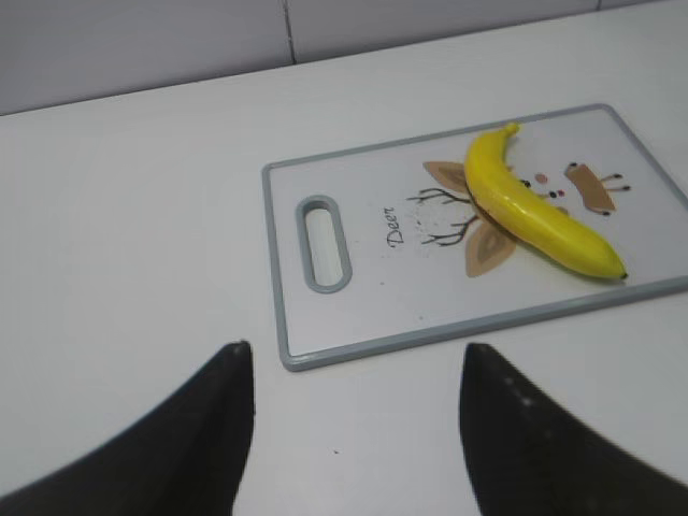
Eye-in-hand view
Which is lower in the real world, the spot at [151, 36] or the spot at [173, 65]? the spot at [173, 65]
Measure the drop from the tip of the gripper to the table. 10.1 in
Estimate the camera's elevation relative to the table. 14.6 in
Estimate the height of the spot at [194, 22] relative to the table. 2.8 in
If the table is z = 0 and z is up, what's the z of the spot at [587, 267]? 0.9 in
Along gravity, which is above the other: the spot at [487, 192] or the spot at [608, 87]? the spot at [487, 192]
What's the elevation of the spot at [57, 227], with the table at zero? 0.0 in
